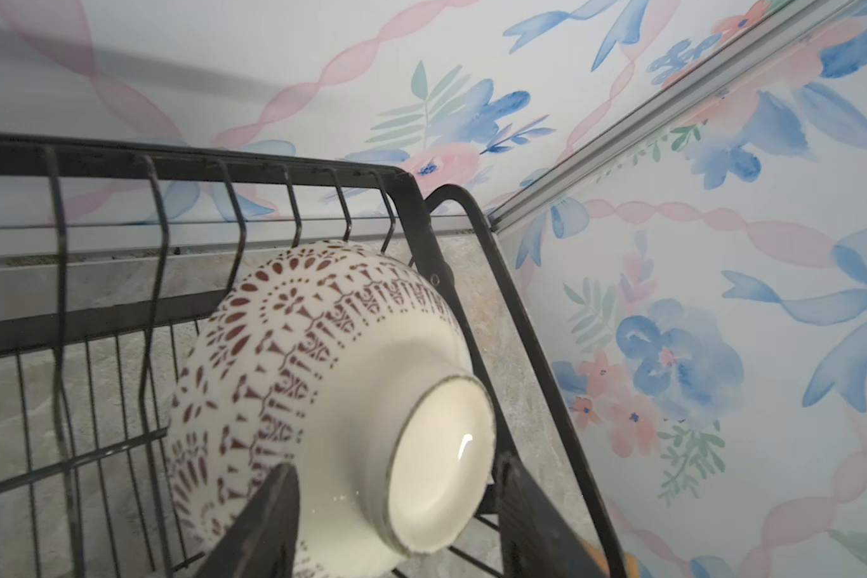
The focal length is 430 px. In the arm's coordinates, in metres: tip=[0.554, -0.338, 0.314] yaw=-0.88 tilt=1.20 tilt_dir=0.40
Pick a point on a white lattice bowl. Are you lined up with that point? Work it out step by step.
White lattice bowl: pixel (324, 378)
Where the gripper would land, going straight down: (358, 488)
Gap right in the image ≈ -0.013 m
Gap up in the image ≈ 0.024 m
Image right, in the arm's axes = (cos(yaw), sin(yaw)) = (cos(-0.88), sin(-0.88)) = (0.637, -0.771)
Image up, in the arm's axes = (-sin(yaw), cos(yaw)) = (0.771, 0.637)
Move = gap right · image right + gap up · image up = -0.013 · (0.637, -0.771) + 0.024 · (0.771, 0.637) = (0.010, 0.025) m
Target = tip + move = (0.554, -0.338) + (0.010, 0.025) = (0.564, -0.313) m
Distance to move = √(0.010² + 0.025²) = 0.027 m
Lined up (within 0.02 m)? 0.027 ≥ 0.02, so no
